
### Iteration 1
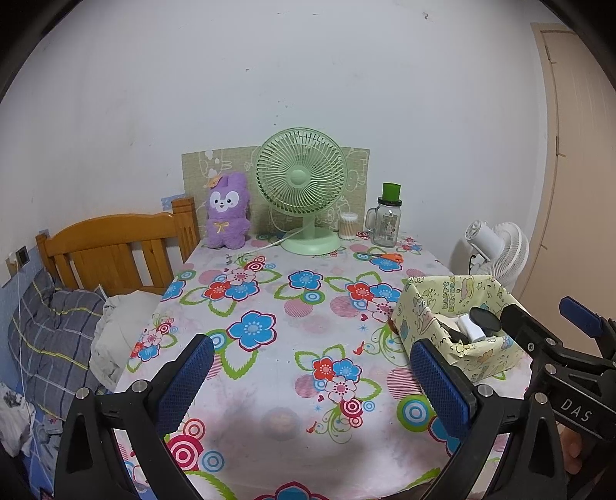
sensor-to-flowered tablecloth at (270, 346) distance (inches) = 13.8
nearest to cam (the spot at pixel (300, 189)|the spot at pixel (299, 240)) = spot at pixel (300, 189)
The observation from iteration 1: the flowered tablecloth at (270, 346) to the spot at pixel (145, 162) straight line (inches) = 28.2
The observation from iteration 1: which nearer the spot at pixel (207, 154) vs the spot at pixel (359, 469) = spot at pixel (359, 469)

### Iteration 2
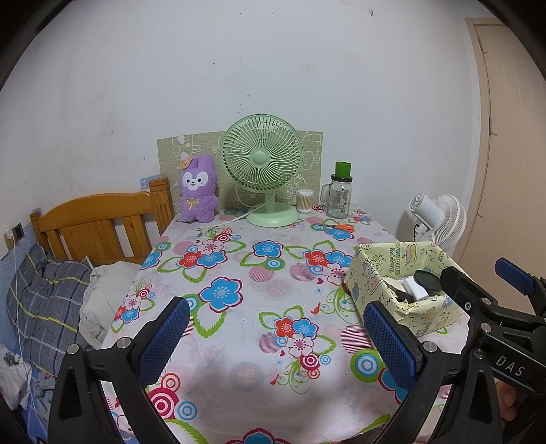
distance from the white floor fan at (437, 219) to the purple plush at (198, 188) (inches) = 36.8
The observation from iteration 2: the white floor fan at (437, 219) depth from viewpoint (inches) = 27.3
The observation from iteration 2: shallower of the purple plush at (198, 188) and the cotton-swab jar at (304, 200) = purple plush
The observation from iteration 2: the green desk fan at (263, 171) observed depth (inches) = 20.2
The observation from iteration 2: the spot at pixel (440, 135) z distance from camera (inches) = 27.7
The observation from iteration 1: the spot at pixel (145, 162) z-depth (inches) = 23.0
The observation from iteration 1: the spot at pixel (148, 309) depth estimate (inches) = 19.5
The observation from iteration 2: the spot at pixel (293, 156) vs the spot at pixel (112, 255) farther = spot at pixel (112, 255)
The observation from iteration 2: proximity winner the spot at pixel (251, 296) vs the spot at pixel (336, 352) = spot at pixel (336, 352)
